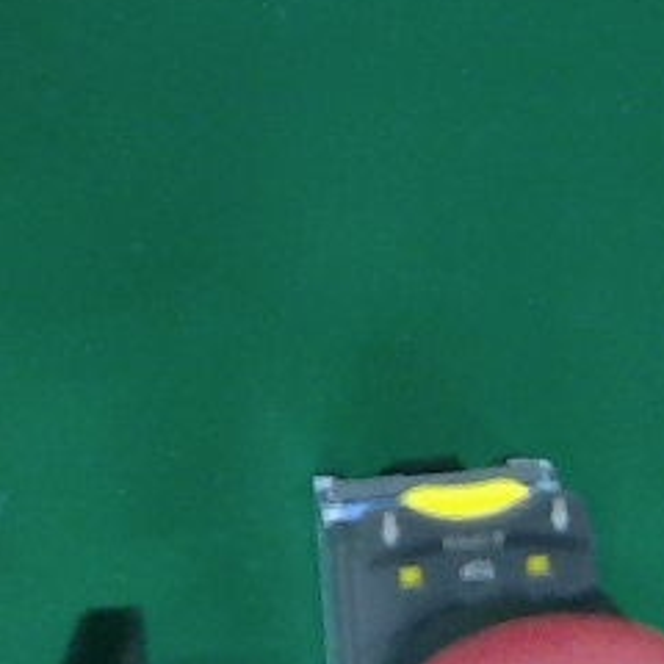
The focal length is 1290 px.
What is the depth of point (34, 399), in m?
0.166
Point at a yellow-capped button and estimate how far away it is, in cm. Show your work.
Pixel: (482, 499)
Opposite edges: (408, 507), (532, 493)
Span in pixels = √((532 - 408)² + (507 - 493)²) = 125 px
Real span ≈ 1.6 cm
Depth = focal length × real span / span in pixels = 1290 × 1.6 / 125 = 16.5 cm
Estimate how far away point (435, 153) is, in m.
0.169
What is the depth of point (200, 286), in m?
0.168
